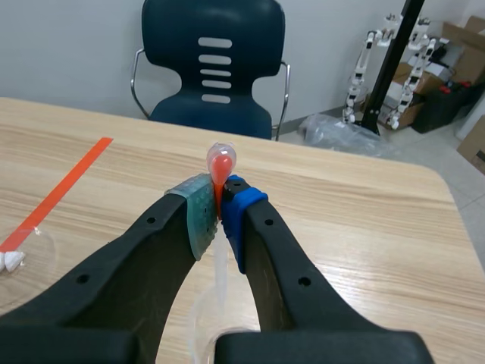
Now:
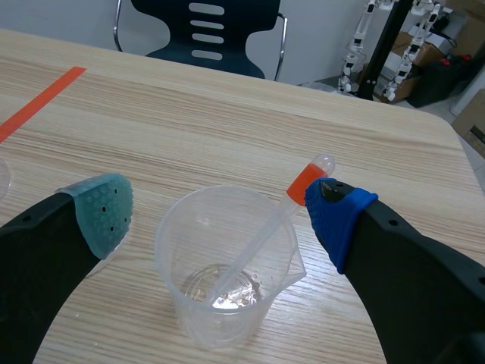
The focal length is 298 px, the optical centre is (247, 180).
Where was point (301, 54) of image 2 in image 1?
[305, 88]
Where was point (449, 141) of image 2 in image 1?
[441, 195]
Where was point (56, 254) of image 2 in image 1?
on the gripper
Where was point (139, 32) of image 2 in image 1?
[153, 80]
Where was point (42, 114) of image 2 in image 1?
[77, 186]
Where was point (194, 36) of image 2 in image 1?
[204, 82]
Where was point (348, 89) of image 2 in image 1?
[353, 119]
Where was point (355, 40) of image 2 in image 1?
[356, 74]
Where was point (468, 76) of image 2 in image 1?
[470, 101]
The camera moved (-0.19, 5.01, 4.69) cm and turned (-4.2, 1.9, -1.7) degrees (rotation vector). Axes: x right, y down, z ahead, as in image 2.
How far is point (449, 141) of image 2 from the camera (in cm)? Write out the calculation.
Match in image 1: (441, 195)
Lens distortion: small
With the camera's turn undone = (441, 195) rotated by (4.2, -1.9, 1.7) degrees = (427, 179)
Shift in y = 179 - 141 = 38 px
Pixels from centre = 179 - 180 = -1 px
Depth = (focal length × move down - pixels from centre × move ahead) / shift = (298 × 5.01 - (-1) × 4.69) / 38 = (1492.98 - (-4.69)) / 38 = 1497.67 / 38 = 39.4 cm
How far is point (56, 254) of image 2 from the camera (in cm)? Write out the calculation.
Match in image 1: it moves with the camera, so can't triangulate
Estimated depth ≈ 8.7 cm
